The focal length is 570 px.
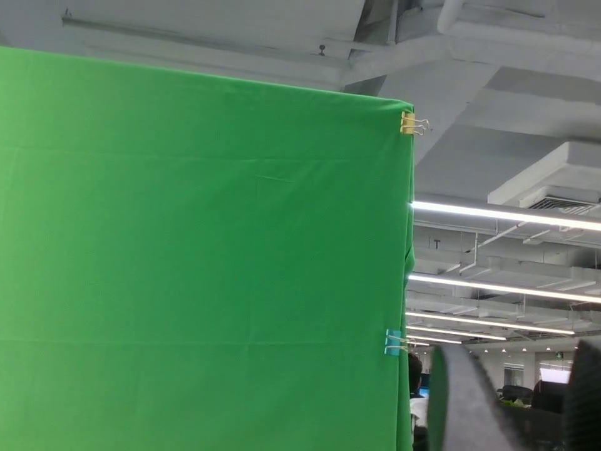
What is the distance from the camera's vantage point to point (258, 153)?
0.665 metres

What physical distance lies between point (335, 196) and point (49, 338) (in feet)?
1.126

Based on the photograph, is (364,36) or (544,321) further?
(544,321)

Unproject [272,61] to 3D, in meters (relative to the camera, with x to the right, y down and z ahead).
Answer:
(-0.130, -0.773, 2.693)

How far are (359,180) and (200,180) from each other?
188mm

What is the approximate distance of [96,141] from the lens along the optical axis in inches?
24.82

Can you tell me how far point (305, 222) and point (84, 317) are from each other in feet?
0.846

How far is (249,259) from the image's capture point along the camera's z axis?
0.638 meters

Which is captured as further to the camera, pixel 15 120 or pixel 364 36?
pixel 364 36

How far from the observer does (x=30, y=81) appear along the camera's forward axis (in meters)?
0.630

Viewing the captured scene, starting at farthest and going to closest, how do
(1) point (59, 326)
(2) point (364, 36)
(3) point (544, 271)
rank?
1. (3) point (544, 271)
2. (2) point (364, 36)
3. (1) point (59, 326)

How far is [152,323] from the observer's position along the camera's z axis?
0.605 meters

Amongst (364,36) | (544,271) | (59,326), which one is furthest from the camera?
(544,271)

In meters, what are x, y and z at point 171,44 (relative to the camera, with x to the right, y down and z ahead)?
(-0.601, -0.841, 2.689)

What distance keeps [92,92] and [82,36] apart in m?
2.304

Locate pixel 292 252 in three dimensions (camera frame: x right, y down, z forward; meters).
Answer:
(-0.010, 0.031, 0.649)

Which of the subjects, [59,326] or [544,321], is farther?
[544,321]

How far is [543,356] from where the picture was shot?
4.643 meters

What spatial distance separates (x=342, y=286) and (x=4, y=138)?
397 mm

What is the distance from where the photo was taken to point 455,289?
5006mm

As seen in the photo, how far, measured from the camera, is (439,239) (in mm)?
4832

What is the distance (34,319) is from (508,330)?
4935 mm

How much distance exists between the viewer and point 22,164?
2.004 feet
